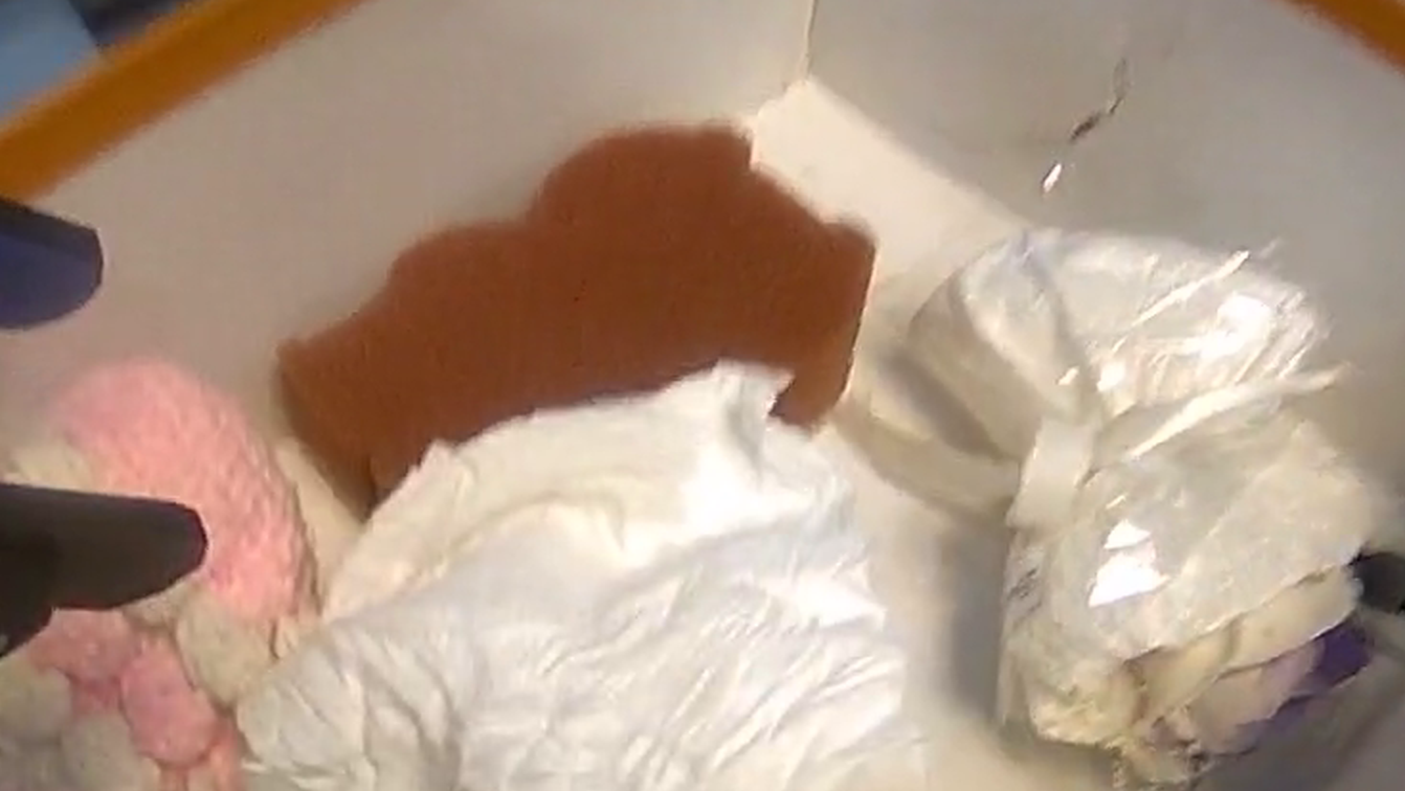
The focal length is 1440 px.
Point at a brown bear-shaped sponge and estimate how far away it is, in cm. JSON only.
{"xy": [588, 303], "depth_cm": 29.2}
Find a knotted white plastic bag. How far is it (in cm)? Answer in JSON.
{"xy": [1147, 474], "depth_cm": 24.9}
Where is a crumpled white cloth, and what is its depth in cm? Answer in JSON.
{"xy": [609, 665], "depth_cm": 20.9}
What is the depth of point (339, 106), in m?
0.25
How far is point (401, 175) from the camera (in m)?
0.28
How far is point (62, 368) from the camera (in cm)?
23.9
